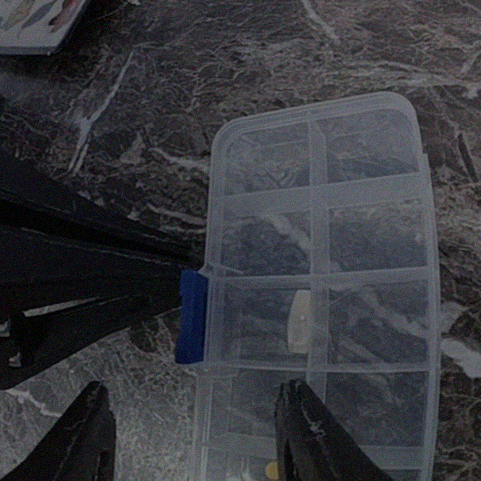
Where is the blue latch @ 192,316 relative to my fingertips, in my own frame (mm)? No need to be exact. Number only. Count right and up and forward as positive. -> (-1, 12, 19)
